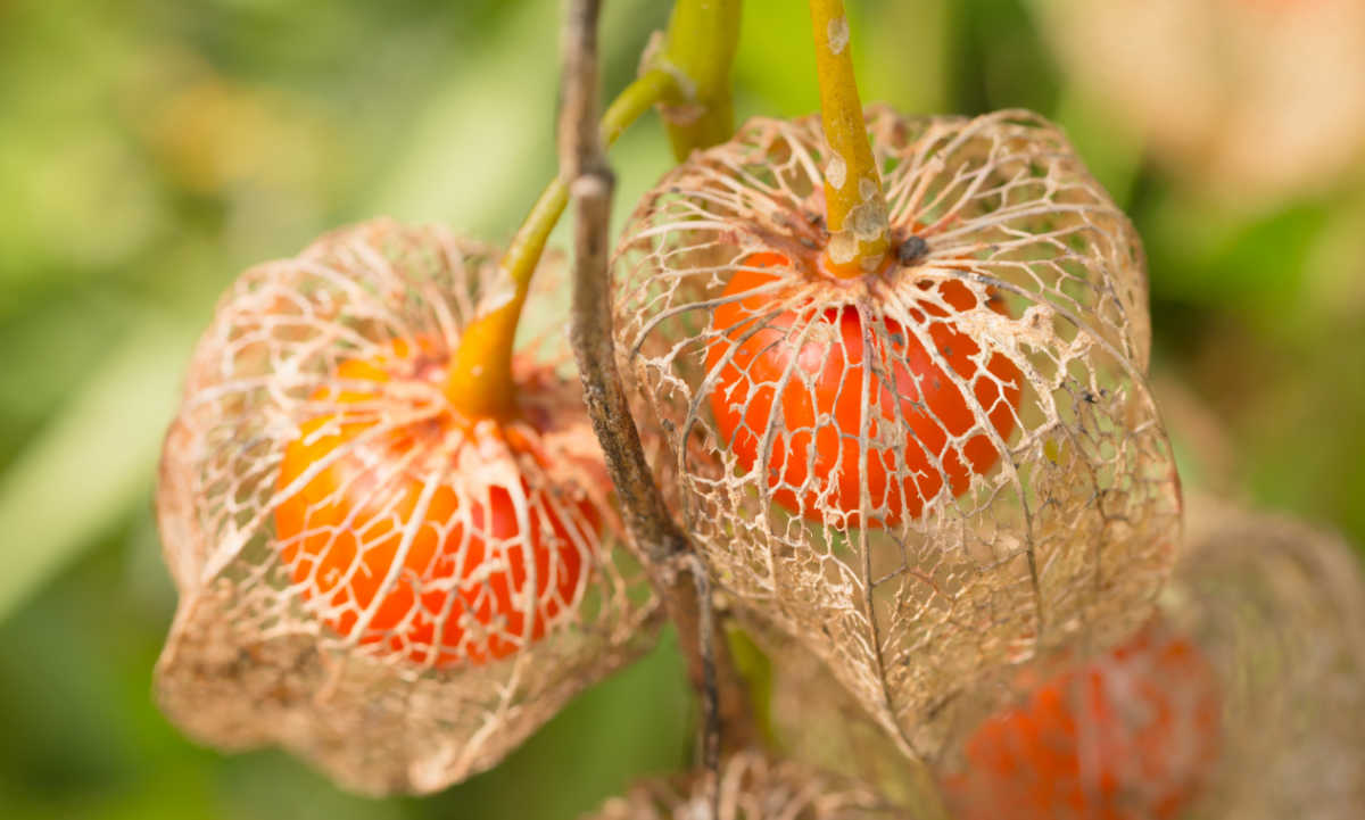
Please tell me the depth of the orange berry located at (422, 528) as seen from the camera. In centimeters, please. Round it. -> roughly 11 cm
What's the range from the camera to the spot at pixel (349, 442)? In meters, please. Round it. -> roughly 0.11 m
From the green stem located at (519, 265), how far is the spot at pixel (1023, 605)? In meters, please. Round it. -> roughly 0.03 m
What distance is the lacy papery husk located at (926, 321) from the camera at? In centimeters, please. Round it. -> roughly 10 cm
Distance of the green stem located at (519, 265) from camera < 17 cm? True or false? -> true
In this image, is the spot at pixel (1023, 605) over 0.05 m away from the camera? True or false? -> true
